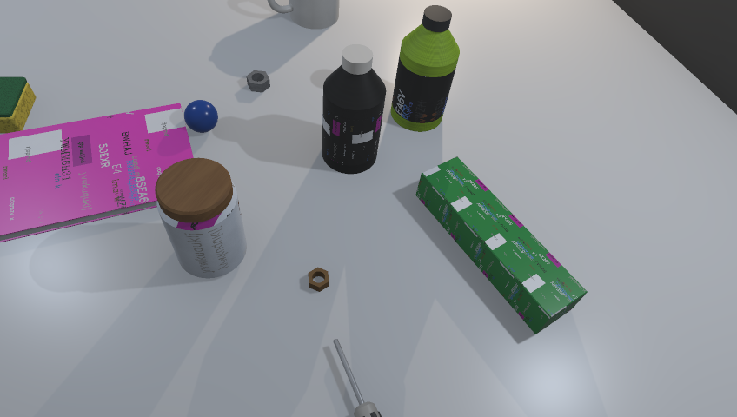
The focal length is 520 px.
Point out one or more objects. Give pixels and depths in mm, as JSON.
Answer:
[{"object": "nut", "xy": [319, 285], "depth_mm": 493}, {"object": "bottle", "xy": [425, 72], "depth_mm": 570}, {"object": "box", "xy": [499, 244], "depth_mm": 504}]

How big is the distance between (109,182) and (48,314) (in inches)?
5.76

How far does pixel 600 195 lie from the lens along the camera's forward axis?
0.61 meters

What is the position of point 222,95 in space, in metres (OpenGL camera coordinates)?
(-0.185, 0.142, -0.652)

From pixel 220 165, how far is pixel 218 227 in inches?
2.11

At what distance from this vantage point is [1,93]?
57.8 cm

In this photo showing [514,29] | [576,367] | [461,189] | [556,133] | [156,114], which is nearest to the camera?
[576,367]

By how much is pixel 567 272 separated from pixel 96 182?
1.594 ft

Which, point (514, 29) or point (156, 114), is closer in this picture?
point (156, 114)

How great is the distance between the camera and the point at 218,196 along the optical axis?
425mm

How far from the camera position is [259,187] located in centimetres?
57.0

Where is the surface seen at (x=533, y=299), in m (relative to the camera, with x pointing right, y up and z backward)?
(0.151, -0.083, -0.472)

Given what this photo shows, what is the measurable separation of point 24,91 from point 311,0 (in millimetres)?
372

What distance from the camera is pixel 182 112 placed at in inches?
24.15

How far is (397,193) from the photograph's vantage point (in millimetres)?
582

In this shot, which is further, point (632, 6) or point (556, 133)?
point (632, 6)

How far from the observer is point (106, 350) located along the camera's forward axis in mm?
450

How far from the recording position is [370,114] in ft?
1.72
